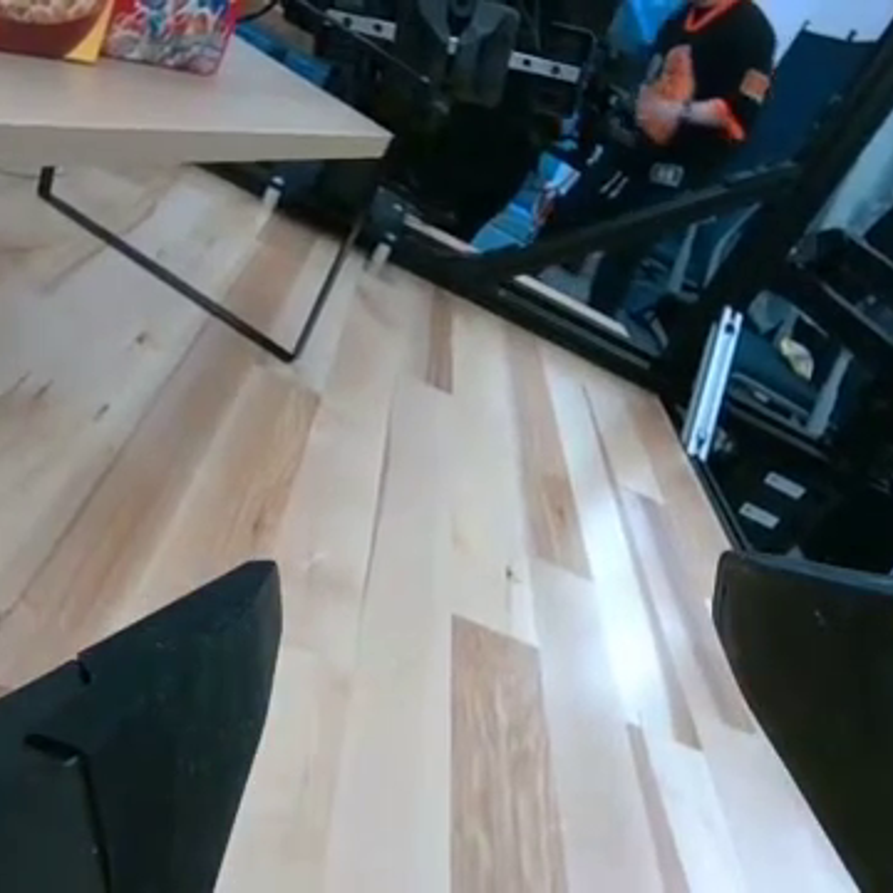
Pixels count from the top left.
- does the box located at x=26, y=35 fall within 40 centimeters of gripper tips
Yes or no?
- Yes.
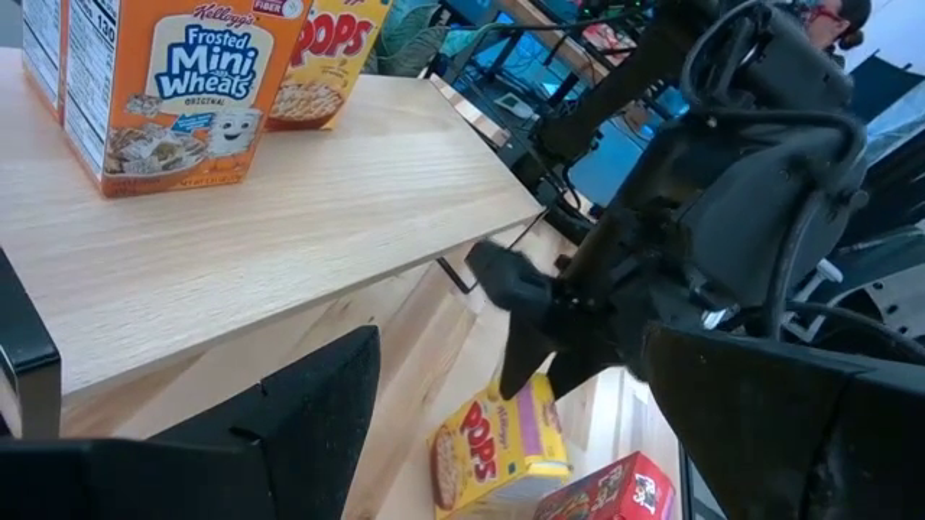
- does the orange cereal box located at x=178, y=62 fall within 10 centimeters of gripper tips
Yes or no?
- No.
